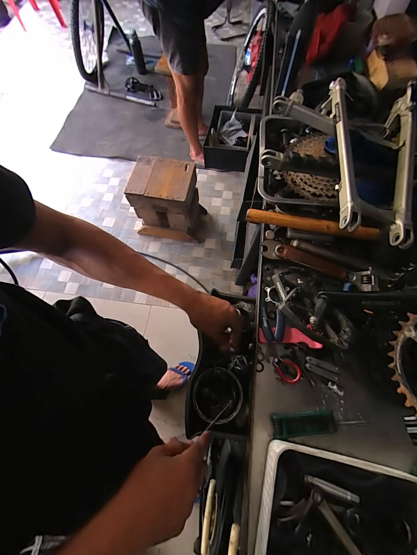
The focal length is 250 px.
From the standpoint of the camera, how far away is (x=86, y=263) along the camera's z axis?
0.406 meters

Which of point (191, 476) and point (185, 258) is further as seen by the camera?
point (185, 258)

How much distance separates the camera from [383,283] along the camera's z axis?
48.6 cm

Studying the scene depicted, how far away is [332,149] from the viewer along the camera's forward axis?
0.477m

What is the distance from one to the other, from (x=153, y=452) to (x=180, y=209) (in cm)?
105.0

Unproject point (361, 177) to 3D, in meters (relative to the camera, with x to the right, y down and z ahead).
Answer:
(0.302, -0.200, 0.467)

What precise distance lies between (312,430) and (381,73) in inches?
37.80

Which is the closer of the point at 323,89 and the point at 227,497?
the point at 227,497

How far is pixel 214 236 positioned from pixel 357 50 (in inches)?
40.20

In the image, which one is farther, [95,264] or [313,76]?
[313,76]

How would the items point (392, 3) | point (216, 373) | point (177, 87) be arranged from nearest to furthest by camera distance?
1. point (216, 373)
2. point (392, 3)
3. point (177, 87)

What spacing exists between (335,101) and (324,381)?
22.50 inches

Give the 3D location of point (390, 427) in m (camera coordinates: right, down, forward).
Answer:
(0.328, 0.270, 0.444)

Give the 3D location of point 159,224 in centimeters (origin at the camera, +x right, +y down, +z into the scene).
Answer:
(-28.8, -31.8, 147.4)

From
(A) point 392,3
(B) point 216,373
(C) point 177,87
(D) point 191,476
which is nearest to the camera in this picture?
(D) point 191,476

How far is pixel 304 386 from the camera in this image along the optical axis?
456mm

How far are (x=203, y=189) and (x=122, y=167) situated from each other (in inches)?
23.27

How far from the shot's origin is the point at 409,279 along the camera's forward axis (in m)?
0.404

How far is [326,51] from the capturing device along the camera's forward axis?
0.766 m

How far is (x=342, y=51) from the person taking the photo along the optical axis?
2.581 feet

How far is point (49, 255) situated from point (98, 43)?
8.048 ft

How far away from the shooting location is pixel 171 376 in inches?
47.60

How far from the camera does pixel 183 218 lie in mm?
1365
